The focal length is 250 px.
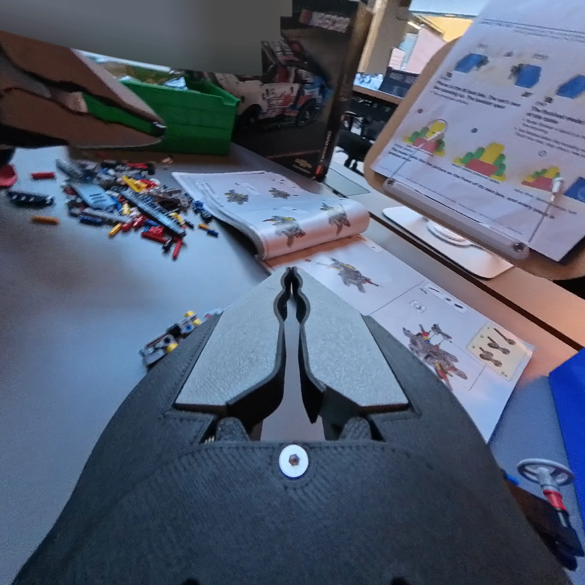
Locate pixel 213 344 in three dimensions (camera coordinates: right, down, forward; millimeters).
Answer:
(-27, 17, 82)

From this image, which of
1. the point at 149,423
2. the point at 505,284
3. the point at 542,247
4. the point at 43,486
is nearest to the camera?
the point at 149,423

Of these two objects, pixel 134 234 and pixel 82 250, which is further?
pixel 134 234

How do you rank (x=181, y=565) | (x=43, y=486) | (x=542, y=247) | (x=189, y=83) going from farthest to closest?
1. (x=189, y=83)
2. (x=542, y=247)
3. (x=43, y=486)
4. (x=181, y=565)

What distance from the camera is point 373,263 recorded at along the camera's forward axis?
0.336 m

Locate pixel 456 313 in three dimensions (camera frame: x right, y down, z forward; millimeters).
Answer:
(196, 25, 294)

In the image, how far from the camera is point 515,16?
0.330 meters

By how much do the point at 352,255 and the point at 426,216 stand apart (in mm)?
137

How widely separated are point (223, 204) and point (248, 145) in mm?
334

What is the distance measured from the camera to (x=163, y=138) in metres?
0.456

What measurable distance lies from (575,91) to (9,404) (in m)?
0.612

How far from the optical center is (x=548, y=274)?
30.2 centimetres

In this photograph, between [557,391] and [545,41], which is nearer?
[557,391]

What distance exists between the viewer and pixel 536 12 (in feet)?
1.051

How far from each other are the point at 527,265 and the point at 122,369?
45.0 cm

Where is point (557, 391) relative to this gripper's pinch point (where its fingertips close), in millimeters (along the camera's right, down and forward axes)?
(255, 110, 83)

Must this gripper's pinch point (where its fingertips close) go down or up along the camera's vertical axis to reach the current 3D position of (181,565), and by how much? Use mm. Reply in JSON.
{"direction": "down", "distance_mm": 56}

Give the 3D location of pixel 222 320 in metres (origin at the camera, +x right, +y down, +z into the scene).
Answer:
(-0.026, 0.011, 0.093)

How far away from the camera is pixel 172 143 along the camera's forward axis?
468mm

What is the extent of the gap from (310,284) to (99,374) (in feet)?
0.531

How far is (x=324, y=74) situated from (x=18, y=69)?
434mm

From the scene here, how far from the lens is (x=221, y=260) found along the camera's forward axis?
28.3 cm

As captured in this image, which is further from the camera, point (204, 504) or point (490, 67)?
point (490, 67)

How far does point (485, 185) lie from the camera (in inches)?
13.13

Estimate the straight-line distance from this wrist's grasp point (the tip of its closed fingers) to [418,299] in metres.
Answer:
0.214

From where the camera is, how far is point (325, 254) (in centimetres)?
32.8

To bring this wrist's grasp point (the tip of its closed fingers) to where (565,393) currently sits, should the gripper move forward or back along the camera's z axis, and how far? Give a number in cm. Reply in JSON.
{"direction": "forward", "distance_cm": 7.3}
